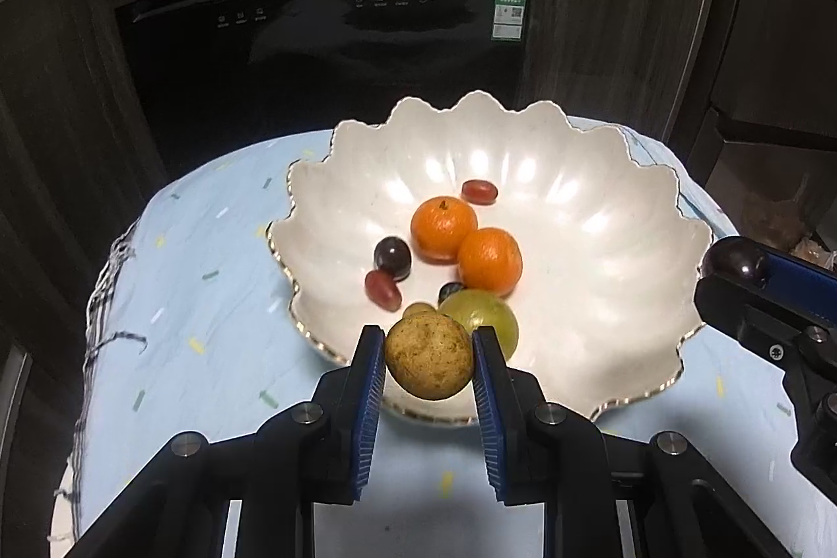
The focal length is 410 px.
With scissors working down from the picture's top, which of the round dark purple fruit at pixel (390, 254) or the small tan round fruit at pixel (426, 347) do they reach first? -> the round dark purple fruit
Consider two claims. First: the small tan round fruit at pixel (426, 347) is farther from the lens than the round dark purple fruit at pixel (390, 254). Second: the round dark purple fruit at pixel (390, 254) is farther from the lens than the small tan round fruit at pixel (426, 347). Which one is correct, the second claim or the first claim? -> the second claim
Compared with the round dark purple fruit at pixel (390, 254), does the small tan round fruit at pixel (426, 347) need the focus ring turned more toward minimum focus? -> yes
